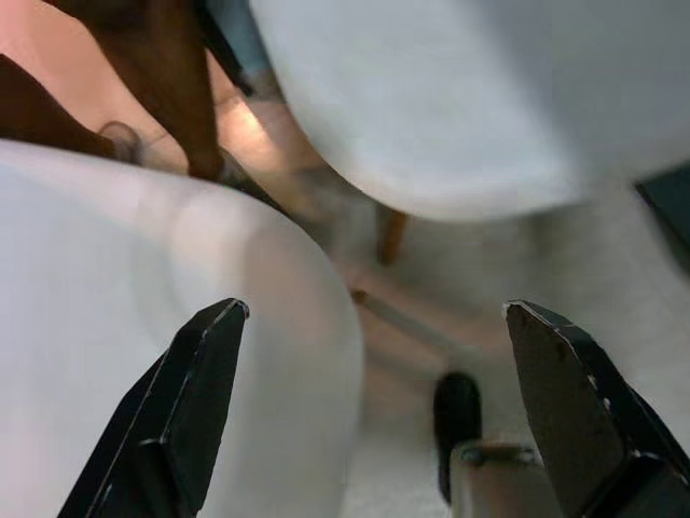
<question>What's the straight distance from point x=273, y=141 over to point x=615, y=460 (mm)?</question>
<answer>877 mm</answer>
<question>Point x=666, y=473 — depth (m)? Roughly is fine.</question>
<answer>0.06 m</answer>
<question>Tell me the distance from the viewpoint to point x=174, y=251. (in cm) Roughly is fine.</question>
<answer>29 cm</answer>
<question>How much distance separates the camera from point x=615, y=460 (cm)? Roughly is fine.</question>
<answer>7 cm</answer>
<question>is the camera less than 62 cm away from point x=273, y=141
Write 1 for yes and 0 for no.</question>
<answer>0</answer>
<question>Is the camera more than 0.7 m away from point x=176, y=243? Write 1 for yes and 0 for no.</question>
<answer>0</answer>
